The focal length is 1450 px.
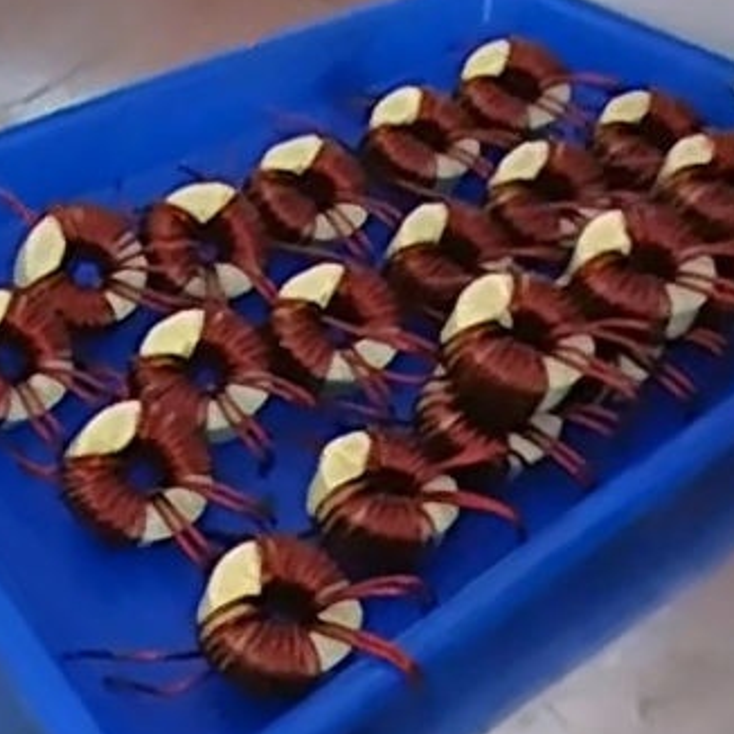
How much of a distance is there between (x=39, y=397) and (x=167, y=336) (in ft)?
0.136

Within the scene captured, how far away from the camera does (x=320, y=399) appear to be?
0.416 m

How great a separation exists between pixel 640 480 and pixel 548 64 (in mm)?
223

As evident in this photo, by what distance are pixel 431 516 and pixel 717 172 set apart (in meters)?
0.140

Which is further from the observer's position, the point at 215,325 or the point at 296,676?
the point at 215,325

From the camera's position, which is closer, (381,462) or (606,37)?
(381,462)

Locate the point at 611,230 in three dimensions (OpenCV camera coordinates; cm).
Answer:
(6.8, -3.8, 41.7)

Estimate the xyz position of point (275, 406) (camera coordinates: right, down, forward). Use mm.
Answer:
(-26, 11, 416)

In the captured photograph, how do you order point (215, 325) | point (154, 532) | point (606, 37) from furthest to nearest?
point (606, 37), point (215, 325), point (154, 532)

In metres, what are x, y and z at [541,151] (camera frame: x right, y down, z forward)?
(0.056, -0.070, 0.489)

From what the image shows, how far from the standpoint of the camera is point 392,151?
511mm

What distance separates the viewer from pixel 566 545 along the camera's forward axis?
366mm

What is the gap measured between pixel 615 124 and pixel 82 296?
7.50 inches

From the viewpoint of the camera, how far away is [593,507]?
0.373 metres

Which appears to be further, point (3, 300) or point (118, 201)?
point (118, 201)

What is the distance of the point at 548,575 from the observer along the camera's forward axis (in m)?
0.365

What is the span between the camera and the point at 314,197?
19.35 inches

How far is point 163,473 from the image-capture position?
39.5 cm

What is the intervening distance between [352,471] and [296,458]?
37 mm

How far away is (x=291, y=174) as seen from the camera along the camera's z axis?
0.488 metres

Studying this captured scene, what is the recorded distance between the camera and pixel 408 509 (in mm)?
374

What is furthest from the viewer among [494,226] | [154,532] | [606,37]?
[606,37]
